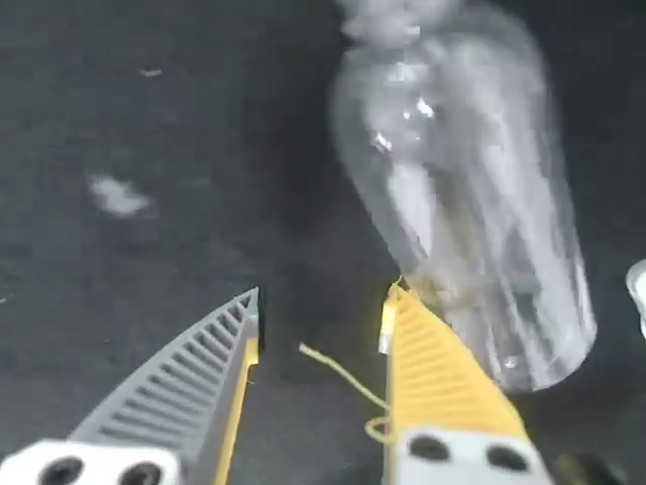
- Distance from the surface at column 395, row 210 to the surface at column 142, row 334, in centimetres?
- 9.3 cm
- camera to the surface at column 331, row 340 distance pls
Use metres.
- 0.163 m
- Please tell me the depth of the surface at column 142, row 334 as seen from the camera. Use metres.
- 0.154 m
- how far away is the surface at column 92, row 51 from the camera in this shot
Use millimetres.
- 100 mm
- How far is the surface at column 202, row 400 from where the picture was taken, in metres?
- 0.089 m
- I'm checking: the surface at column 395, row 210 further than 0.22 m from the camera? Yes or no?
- no
